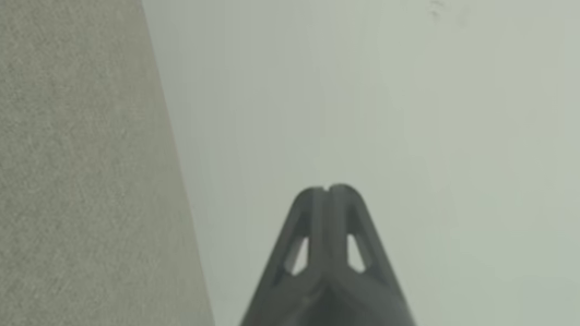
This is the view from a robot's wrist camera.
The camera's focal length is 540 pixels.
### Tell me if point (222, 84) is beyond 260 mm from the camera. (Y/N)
Y

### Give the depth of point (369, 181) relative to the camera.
Approximately 688 mm

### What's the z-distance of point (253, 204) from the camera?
Approximately 732 mm

